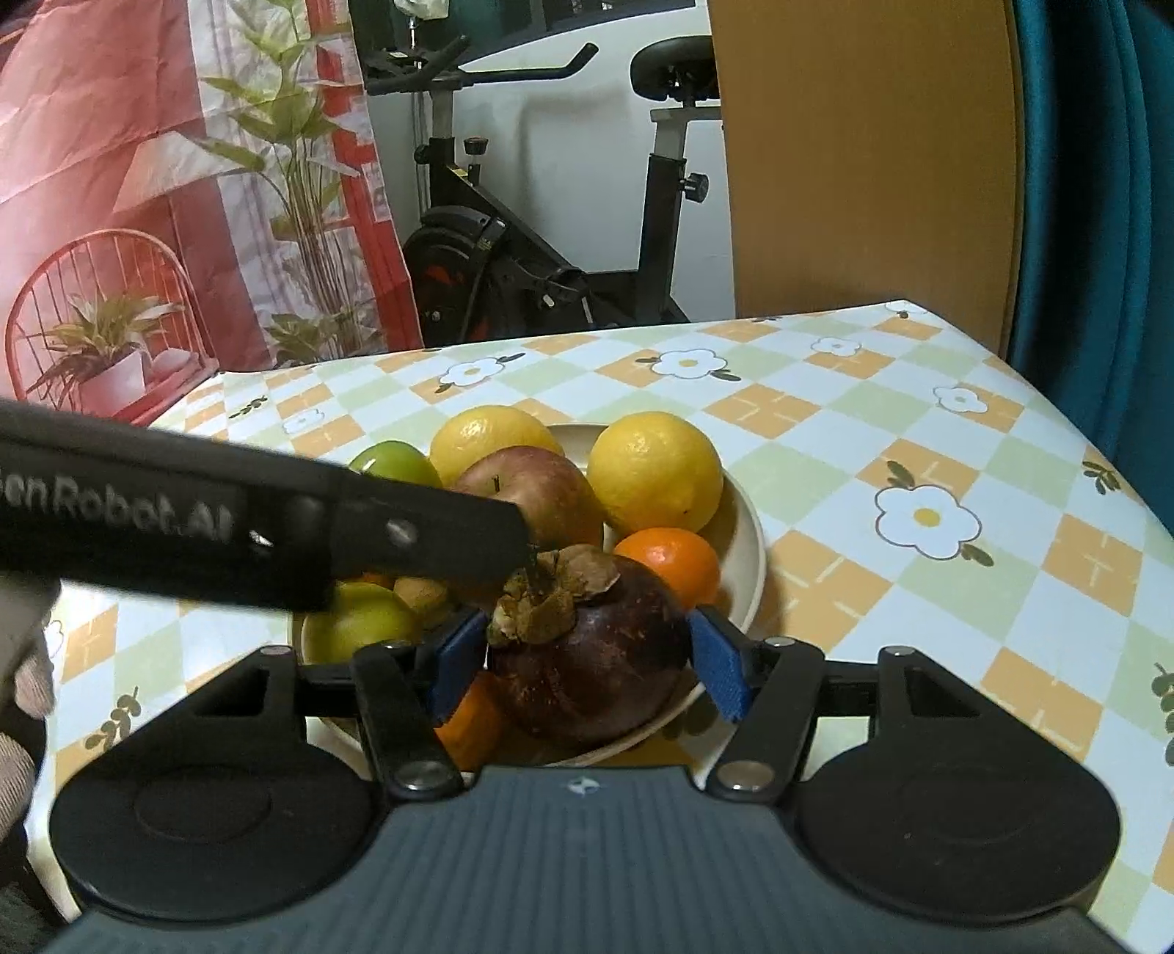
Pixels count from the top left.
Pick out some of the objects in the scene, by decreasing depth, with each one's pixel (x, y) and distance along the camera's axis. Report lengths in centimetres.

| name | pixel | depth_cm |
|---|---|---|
| black exercise bike | [477, 271] | 116.5 |
| brown cardboard panel | [872, 147] | 40.2 |
| yellow lemon | [468, 437] | 24.6 |
| beige round plate | [735, 532] | 21.6 |
| yellow lemon | [649, 469] | 20.5 |
| green lime | [400, 461] | 20.3 |
| red apple | [560, 508] | 18.5 |
| orange tangerine | [686, 562] | 18.4 |
| green lime | [361, 614] | 17.2 |

